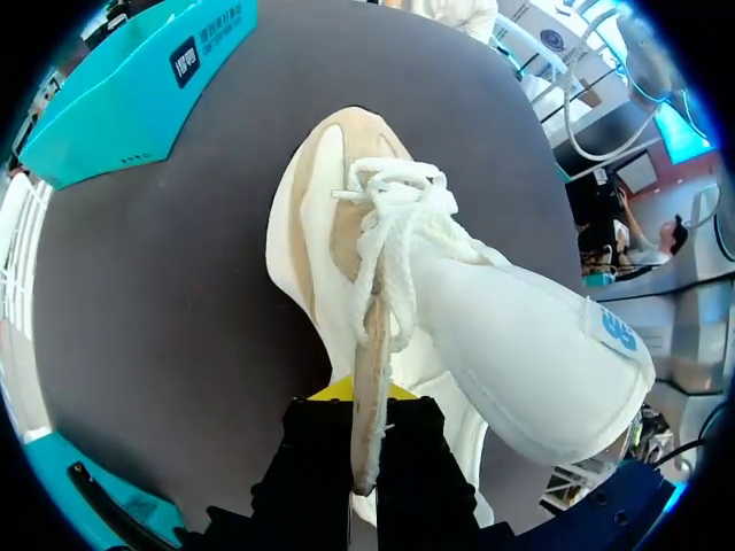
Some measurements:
Prompt: From the viewpoint of this shot, is the spot at pixel (315, 371) under 10 centimetres away?
Response: Nope.

Prompt: Is the camera more than 30 centimetres away from the spot at pixel (253, 435)?
Response: Nope.

Prompt: At what distance from the camera does the spot at pixel (501, 200) appear?
Response: Around 27.5 centimetres.

Prompt: For the log: distance between the spot at pixel (229, 382) and the spot at pixel (501, 200)?
Response: Around 37.2 centimetres.

Prompt: how much farther is the spot at pixel (490, 206) compared to the spot at pixel (229, 382)
Response: Around 9.2 centimetres.

Prompt: Between the spot at pixel (234, 317) and the spot at pixel (538, 237), what's closest to the camera?
Response: The spot at pixel (234, 317).

